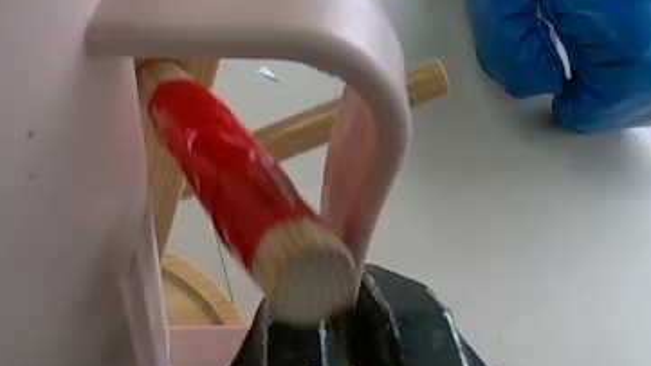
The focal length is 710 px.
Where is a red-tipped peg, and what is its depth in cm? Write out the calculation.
Location: (235, 181)
Edges: (164, 76), (333, 312)
Span in the image = √((333 - 164)² + (312 - 76)²) = 290 px
Real span ≈ 3.3 cm
Distance = focal length × real span / span in the image = 710 × 3.3 / 290 = 8.1 cm
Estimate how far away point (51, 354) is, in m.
0.079
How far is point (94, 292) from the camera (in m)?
0.081
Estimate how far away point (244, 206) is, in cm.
7.3
